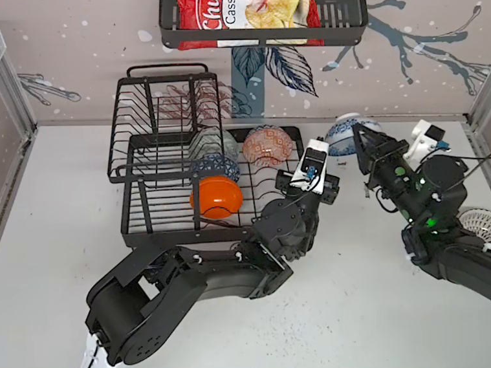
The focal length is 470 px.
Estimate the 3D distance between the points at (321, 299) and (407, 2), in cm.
67.5
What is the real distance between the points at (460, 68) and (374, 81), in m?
0.21
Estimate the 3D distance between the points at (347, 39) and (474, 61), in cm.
42.6
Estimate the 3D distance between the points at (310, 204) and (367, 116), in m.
0.64
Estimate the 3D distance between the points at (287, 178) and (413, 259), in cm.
22.6
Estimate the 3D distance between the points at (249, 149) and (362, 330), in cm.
47.4
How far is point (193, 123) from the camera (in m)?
1.11
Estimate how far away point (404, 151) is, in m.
0.77
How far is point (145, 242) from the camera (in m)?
0.56
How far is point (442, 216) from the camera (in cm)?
69.2
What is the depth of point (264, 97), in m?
1.26
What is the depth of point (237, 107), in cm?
127.0
